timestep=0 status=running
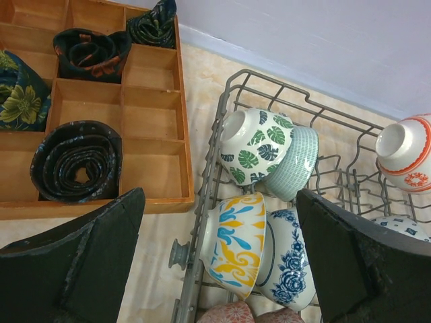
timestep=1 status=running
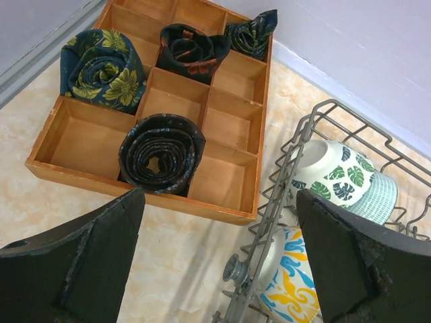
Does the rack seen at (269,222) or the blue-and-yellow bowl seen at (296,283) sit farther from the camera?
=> The rack.
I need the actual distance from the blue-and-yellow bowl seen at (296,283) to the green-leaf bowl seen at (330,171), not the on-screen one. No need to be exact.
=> 136 millimeters.
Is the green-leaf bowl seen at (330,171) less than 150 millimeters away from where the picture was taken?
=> No.
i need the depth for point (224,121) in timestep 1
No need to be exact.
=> 413 millimeters.
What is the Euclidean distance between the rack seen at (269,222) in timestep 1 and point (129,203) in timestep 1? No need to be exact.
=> 205 millimeters.
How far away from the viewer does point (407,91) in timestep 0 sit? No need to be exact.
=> 575 millimeters.
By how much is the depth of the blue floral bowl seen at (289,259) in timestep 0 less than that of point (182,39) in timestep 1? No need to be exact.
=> 115 millimeters.
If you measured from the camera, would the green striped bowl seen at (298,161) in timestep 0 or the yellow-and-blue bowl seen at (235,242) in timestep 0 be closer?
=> The yellow-and-blue bowl.
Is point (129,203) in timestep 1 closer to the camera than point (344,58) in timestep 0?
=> Yes.
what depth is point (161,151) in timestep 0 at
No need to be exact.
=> 375 millimeters.
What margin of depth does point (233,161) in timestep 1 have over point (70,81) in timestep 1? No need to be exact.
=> 87 millimeters.
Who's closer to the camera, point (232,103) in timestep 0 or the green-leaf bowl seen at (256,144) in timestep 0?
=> The green-leaf bowl seen at (256,144) in timestep 0.
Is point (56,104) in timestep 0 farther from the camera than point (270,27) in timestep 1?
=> No.
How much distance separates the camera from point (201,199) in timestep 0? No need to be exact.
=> 317 millimeters.
